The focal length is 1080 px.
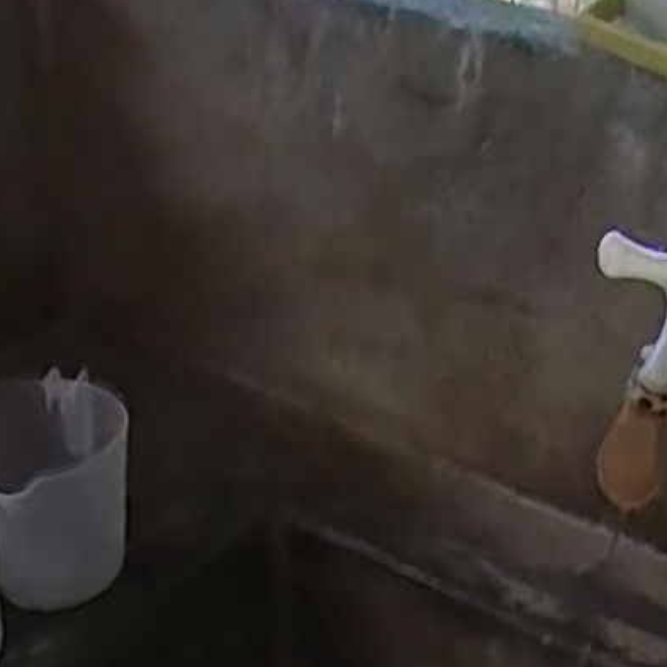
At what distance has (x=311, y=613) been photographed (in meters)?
0.943

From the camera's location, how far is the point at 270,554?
0.901 metres

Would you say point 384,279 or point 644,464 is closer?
point 644,464

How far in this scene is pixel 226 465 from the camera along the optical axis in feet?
3.399

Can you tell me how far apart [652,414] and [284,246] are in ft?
1.697

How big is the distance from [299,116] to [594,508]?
41.5 centimetres

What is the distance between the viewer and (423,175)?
87.8 centimetres

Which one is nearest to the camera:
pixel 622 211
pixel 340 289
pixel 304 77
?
pixel 622 211

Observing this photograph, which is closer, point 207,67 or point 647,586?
point 647,586

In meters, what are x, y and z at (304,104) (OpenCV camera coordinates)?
(-0.023, -0.187, 0.906)

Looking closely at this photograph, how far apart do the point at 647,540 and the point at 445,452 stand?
0.194 m

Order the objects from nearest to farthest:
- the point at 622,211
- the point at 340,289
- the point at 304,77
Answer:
1. the point at 622,211
2. the point at 304,77
3. the point at 340,289

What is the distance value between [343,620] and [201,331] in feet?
1.018

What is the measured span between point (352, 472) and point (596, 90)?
37.6 cm

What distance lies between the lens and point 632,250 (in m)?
0.519

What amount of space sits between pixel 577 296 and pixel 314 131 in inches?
10.32

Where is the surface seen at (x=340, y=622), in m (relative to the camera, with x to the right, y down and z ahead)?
(0.006, 0.261, 0.959)

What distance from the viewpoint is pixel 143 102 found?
3.457 ft

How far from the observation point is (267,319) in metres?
1.034

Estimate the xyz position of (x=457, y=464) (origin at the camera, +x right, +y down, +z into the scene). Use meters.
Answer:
(0.110, 0.116, 0.950)

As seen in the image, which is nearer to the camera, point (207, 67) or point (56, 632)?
point (56, 632)

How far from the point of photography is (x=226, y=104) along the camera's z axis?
976 mm

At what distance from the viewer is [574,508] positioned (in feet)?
3.023
